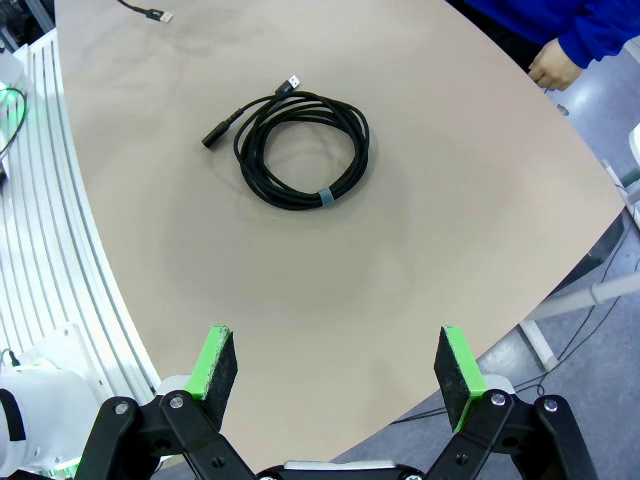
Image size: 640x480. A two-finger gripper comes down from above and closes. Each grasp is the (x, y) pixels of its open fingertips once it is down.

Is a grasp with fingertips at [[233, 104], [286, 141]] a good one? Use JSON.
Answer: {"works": true}

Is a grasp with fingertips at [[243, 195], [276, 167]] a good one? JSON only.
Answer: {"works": true}

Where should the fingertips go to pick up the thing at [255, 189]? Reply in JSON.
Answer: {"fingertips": [[244, 102], [283, 133]]}

